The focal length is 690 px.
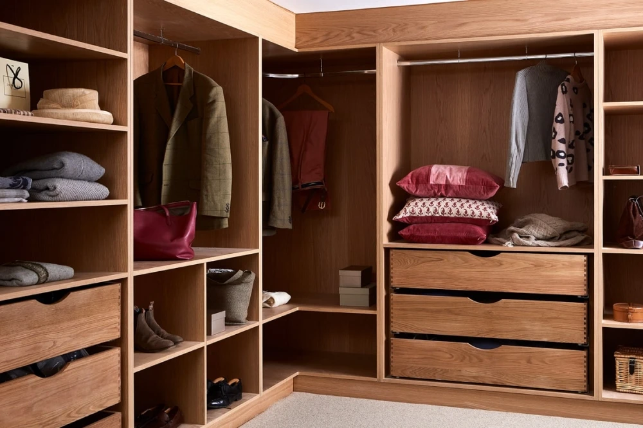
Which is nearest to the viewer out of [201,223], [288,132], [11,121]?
[11,121]

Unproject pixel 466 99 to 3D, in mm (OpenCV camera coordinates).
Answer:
(787, -623, 3773)

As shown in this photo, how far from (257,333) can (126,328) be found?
0.99m

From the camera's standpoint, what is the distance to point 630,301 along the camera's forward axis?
3.53 metres

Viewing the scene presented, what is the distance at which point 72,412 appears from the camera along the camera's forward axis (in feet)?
7.05

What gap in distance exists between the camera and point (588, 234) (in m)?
3.65

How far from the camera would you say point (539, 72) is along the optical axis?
11.3ft

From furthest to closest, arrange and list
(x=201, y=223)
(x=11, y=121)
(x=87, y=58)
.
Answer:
1. (x=201, y=223)
2. (x=87, y=58)
3. (x=11, y=121)

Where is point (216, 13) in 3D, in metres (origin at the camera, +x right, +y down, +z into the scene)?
(-0.43, -0.83, 2.86)

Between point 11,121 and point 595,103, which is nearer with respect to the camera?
point 11,121

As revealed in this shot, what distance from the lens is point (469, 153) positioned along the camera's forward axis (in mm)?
3785

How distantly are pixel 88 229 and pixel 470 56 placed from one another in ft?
7.35

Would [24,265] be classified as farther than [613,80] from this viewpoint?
No

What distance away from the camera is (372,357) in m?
3.94

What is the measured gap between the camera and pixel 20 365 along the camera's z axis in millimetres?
1961

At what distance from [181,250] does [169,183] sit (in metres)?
0.51

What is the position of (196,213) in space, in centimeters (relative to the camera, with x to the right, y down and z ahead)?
(-53, 0, 293)

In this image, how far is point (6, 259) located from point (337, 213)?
1970 mm

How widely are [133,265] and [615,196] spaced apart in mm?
2403

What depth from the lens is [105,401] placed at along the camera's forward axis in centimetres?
228

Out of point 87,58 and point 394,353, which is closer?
point 87,58

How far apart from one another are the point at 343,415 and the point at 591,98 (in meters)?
1.97

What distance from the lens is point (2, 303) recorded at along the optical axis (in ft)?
6.84
